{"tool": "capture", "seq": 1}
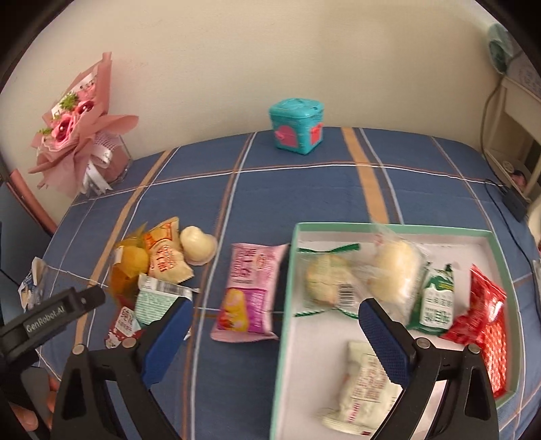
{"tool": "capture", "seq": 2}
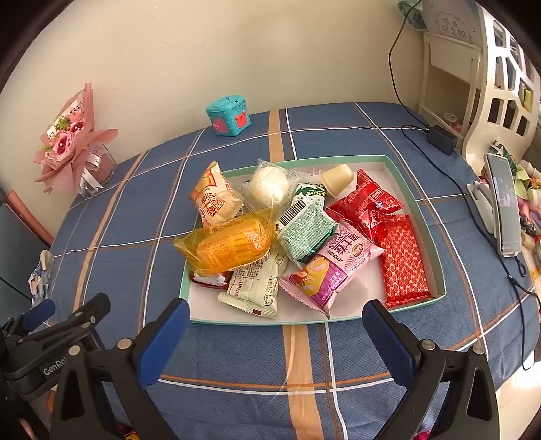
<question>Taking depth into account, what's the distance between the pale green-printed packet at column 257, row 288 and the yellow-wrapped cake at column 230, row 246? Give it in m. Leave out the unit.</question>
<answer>0.054</answer>
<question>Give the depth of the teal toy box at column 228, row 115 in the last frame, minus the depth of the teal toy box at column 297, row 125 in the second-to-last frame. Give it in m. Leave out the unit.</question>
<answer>0.099</answer>
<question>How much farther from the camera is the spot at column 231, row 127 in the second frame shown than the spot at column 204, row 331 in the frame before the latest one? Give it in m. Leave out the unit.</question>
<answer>0.232</answer>
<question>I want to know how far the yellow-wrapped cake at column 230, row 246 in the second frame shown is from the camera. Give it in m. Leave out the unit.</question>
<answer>0.193</answer>
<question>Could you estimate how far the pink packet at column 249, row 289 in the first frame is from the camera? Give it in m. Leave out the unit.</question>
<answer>0.180</answer>
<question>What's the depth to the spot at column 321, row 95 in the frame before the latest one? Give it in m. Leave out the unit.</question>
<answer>0.373</answer>
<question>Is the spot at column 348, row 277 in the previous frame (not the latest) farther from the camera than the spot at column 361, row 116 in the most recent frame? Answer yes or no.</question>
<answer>no</answer>
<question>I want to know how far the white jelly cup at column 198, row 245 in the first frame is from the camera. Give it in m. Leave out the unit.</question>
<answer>0.232</answer>
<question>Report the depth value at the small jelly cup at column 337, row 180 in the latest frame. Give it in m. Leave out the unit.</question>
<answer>0.255</answer>
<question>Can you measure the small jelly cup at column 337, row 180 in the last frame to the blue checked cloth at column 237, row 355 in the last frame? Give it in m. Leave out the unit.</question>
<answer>0.242</answer>
